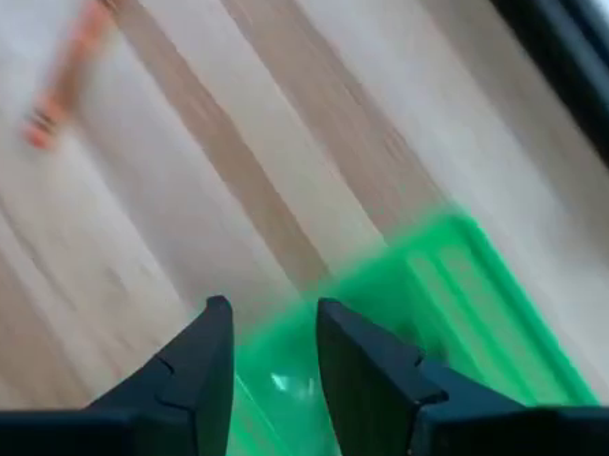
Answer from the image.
In this image, the depth of the green basket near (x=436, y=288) is roughly 18 centimetres.
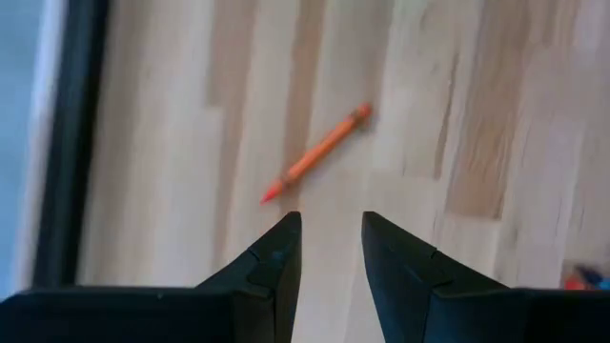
In this image, the depth of the orange-red crayon is roughly 20 centimetres.
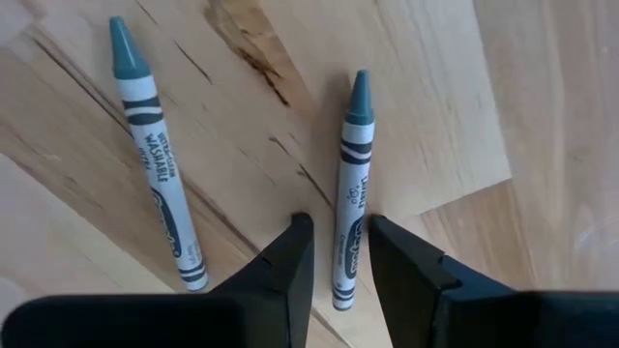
In this image, the depth of the blue crayon near (x=132, y=71) is roughly 7 centimetres.
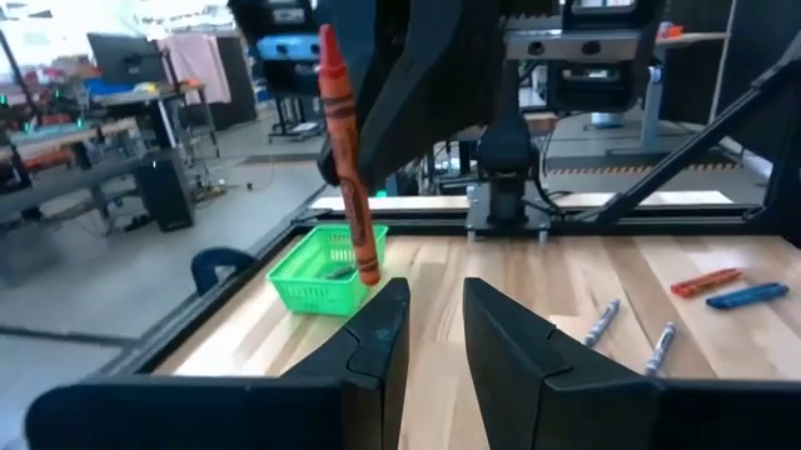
In this image, the depth of the grey crayon near (x=602, y=325) is roughly 42 centimetres.
